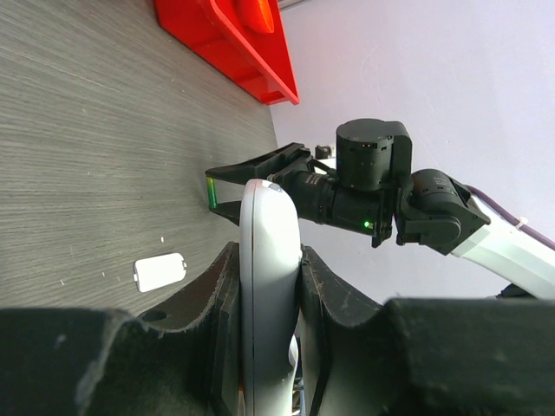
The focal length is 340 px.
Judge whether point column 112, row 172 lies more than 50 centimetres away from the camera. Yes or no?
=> No
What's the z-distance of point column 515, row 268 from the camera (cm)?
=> The camera is 37.2 centimetres from point column 515, row 268.
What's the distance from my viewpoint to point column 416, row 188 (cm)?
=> Roughly 34.9 centimetres from the viewpoint.
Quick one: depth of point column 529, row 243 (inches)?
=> I'd say 14.2 inches.
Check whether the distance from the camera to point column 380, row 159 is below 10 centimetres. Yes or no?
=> No
